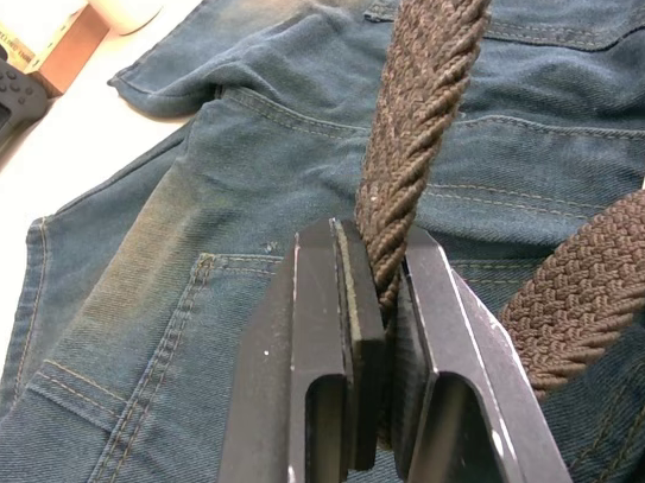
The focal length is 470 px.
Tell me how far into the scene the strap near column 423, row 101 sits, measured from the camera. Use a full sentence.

By my estimate, the strap near column 423, row 101 is 2.9 inches from the camera.

